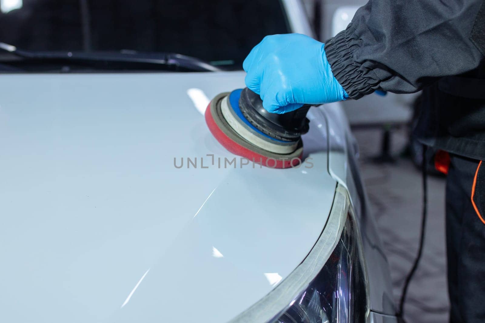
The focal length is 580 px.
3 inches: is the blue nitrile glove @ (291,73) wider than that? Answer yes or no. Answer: Yes
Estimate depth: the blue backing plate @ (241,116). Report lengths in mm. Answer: 793 millimetres
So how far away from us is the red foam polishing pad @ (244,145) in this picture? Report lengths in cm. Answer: 76.9 centimetres
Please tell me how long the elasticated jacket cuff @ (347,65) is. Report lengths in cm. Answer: 8.7 centimetres
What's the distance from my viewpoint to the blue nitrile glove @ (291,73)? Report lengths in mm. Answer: 781 millimetres
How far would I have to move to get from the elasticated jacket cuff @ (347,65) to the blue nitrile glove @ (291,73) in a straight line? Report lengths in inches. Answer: 2.9 inches
